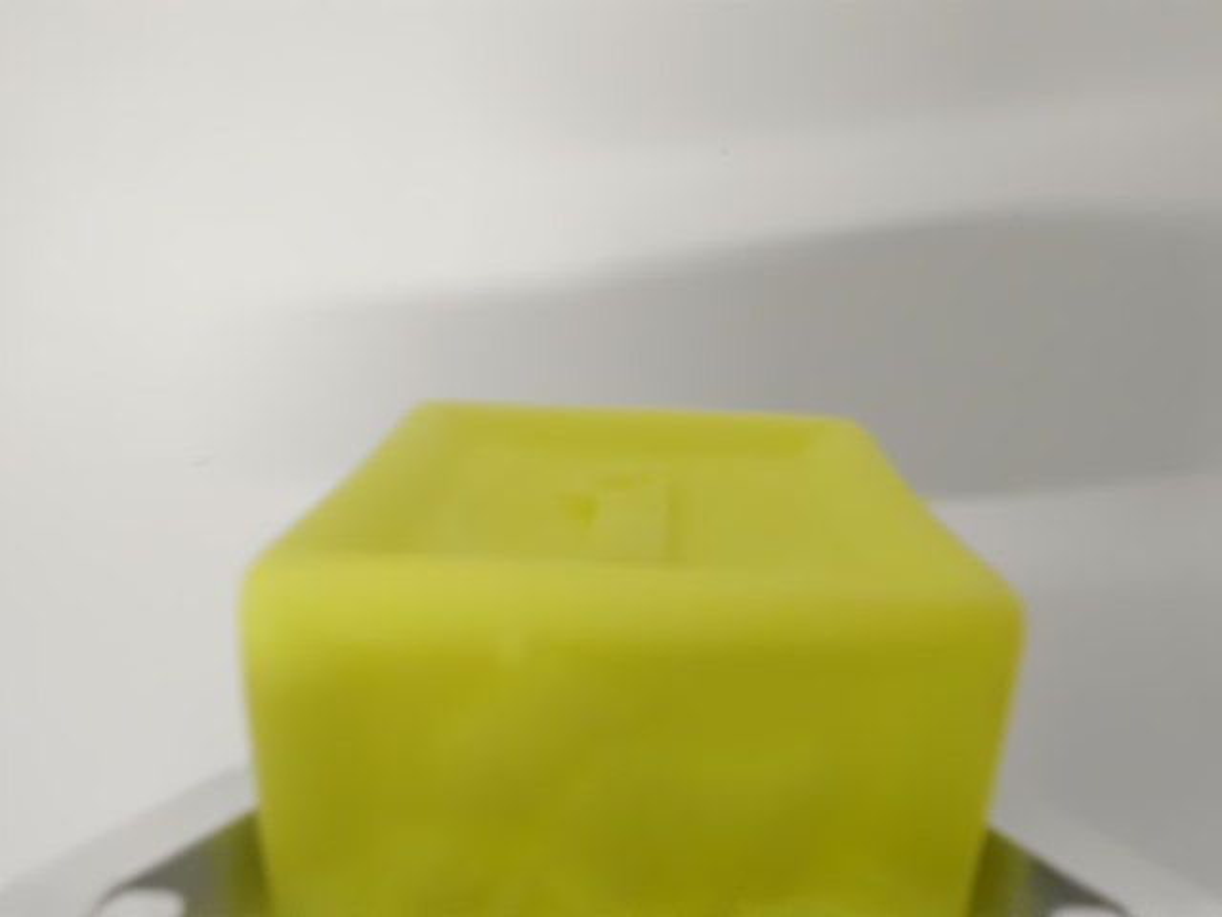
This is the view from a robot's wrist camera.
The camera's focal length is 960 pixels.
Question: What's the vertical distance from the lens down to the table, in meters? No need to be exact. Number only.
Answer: 0.22

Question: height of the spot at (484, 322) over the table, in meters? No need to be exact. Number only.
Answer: 0.00

